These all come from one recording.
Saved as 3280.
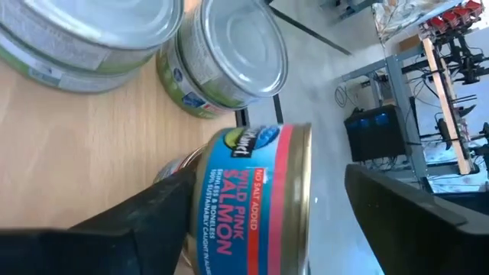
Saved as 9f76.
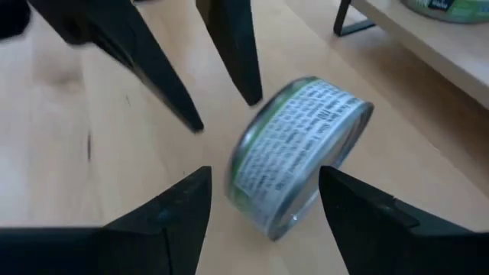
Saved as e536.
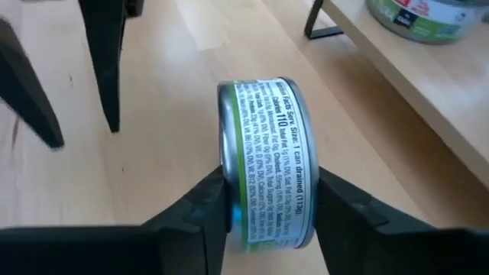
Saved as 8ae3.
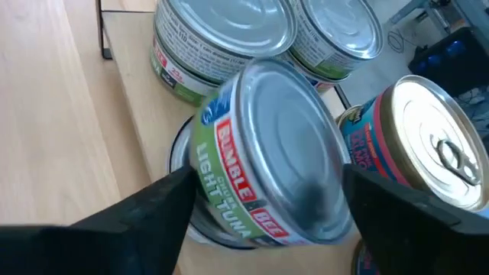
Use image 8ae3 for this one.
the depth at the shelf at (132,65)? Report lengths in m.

0.17 metres

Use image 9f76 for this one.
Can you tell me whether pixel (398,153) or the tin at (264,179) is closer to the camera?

the tin at (264,179)

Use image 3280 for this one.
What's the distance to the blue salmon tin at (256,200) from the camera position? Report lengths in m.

0.09 metres

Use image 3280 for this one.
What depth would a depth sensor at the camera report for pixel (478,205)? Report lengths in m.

2.42 metres

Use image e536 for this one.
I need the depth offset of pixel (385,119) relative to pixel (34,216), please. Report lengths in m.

0.06 metres

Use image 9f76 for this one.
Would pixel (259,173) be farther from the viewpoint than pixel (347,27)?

no

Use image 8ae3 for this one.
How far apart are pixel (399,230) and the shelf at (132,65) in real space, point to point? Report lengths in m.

0.18 metres

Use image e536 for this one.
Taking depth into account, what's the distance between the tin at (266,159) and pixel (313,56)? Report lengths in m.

0.19 metres

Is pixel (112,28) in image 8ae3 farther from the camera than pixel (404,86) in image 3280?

no

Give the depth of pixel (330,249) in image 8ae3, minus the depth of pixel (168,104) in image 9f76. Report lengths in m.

0.08 metres

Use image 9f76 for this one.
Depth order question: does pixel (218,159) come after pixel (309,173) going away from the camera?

yes

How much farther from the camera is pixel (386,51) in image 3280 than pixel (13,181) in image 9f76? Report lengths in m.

3.60 metres

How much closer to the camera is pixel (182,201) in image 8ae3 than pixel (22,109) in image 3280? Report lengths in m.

0.04 metres

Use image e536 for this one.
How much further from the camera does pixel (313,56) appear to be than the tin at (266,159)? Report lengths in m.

0.16 metres

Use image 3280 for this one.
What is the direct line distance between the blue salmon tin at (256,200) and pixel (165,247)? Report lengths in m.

0.03 metres

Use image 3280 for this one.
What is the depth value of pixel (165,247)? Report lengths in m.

0.08 metres

